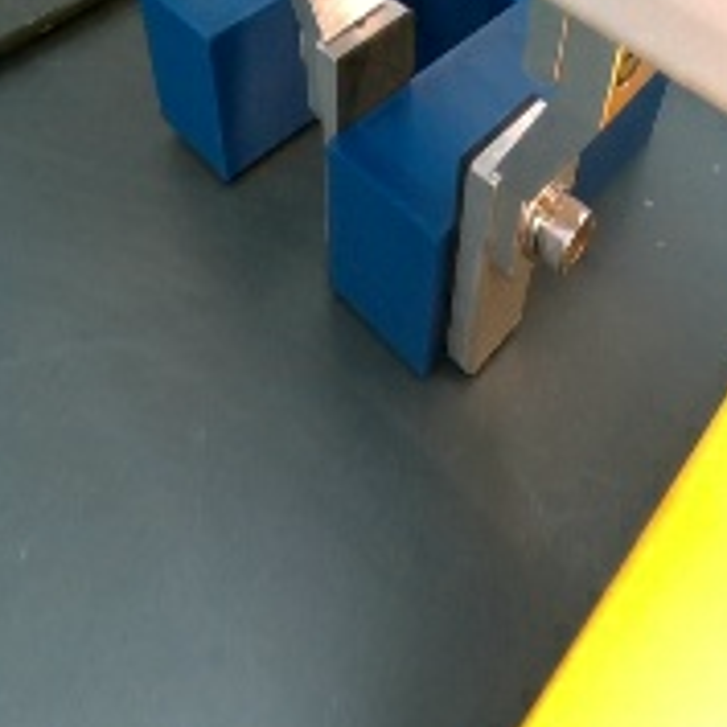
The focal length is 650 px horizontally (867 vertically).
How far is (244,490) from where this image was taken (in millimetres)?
127

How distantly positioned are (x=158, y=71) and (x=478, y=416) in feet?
0.383

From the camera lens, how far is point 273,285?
0.510ft

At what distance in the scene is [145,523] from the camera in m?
0.123

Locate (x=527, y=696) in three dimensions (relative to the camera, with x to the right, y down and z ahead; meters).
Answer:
(0.028, 0.042, 0.106)

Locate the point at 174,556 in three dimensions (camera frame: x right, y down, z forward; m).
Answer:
(-0.035, 0.027, 0.120)

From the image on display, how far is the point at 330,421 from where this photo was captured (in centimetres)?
13.5

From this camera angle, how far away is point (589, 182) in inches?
6.52

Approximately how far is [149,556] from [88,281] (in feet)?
0.202

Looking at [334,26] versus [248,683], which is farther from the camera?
[334,26]

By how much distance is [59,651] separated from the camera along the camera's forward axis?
111 mm

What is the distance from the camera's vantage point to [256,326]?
149mm

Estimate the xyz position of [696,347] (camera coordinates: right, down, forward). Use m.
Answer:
(0.076, -0.003, 0.146)

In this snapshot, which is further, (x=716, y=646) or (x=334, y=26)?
(x=334, y=26)

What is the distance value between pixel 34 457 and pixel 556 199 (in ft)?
0.359

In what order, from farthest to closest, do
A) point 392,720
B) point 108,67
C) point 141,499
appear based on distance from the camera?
point 108,67
point 141,499
point 392,720

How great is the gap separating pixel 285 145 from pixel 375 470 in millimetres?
87

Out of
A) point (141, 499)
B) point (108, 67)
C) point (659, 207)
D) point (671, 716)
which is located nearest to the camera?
point (671, 716)

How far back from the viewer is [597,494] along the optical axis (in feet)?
0.413

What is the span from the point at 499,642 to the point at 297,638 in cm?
3.5

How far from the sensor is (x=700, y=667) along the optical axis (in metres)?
0.071

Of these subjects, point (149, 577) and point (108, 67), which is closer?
point (149, 577)

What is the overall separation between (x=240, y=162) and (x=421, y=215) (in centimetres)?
6.8
